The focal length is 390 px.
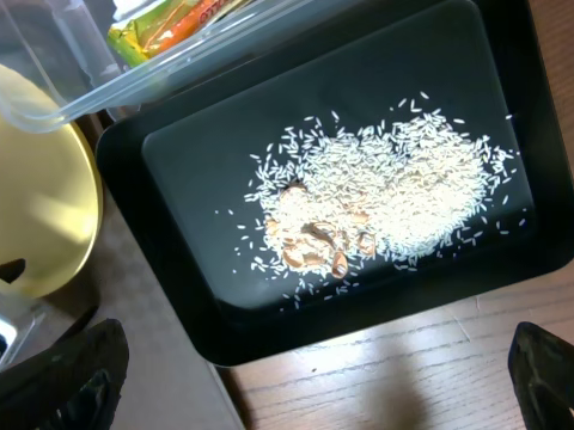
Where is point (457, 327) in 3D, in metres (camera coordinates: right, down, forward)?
(0.133, 0.088, 0.293)

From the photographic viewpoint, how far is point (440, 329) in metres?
0.295

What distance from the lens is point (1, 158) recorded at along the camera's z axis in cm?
31.2

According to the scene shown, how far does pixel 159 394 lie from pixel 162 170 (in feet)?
0.669

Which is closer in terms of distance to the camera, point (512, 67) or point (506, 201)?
point (512, 67)

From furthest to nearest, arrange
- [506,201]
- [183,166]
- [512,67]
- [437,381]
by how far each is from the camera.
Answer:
[437,381] > [183,166] > [506,201] > [512,67]

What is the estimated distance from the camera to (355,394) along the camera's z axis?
0.325 m

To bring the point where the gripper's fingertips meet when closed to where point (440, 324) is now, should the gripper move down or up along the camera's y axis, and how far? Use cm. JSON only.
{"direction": "down", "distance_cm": 5.1}

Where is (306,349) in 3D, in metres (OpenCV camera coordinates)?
(0.017, 0.111, 0.320)

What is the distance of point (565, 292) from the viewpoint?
271 mm

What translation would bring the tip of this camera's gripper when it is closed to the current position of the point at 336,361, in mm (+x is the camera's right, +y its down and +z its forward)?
(35, 87, 224)

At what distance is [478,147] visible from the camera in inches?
9.82

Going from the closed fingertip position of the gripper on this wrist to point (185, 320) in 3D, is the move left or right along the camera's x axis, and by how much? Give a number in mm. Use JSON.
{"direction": "left", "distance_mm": 80}

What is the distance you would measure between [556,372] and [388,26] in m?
0.223

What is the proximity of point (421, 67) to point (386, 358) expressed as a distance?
0.223m

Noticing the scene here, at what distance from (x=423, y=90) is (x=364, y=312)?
0.531 ft

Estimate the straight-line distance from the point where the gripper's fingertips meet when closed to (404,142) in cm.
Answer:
19.6

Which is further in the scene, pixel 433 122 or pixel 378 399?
pixel 378 399

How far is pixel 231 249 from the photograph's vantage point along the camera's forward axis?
11.88 inches

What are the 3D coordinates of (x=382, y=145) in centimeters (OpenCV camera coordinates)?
(6.5, -4.8, 26.0)

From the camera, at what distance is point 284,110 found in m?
0.265

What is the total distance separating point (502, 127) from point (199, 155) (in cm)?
20.9

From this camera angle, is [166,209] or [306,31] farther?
[166,209]

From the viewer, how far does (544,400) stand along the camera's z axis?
80 mm

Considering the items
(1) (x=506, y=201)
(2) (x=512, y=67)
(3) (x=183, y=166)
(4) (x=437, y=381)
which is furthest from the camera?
(4) (x=437, y=381)

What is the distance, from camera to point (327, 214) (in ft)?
0.916

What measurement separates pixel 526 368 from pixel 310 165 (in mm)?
204
